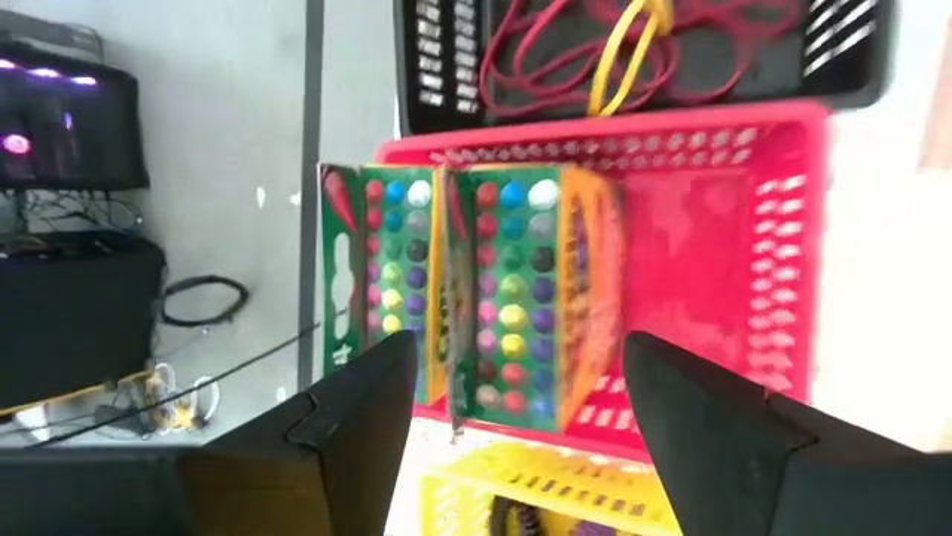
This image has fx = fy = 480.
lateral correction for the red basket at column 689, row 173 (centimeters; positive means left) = -7
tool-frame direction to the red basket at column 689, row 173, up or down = up
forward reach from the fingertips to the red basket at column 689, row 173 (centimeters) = 10
